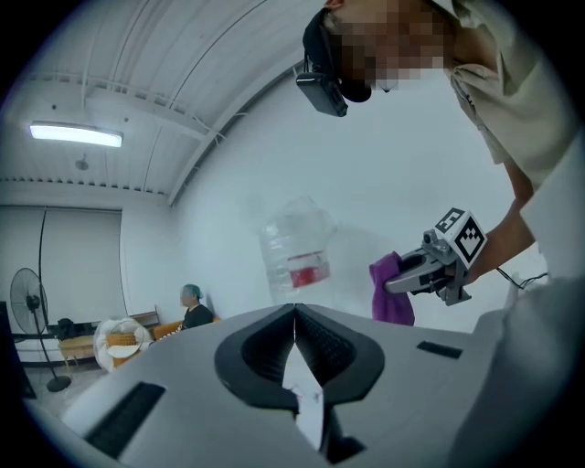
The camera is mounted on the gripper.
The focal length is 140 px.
- depth at point column 362, row 158: 639 millimeters
- depth at point column 188, row 125: 1097 millimeters
- depth at point column 173, row 186: 2191 millimeters
- depth at point column 315, row 173: 786 millimeters
- depth at point column 226, row 117: 1143 millimeters
- depth at point column 364, row 179: 641 millimeters
- camera range to point column 348, row 172: 682 millimeters
- Distance (point column 364, row 179, point column 348, row 172): 95 millimeters
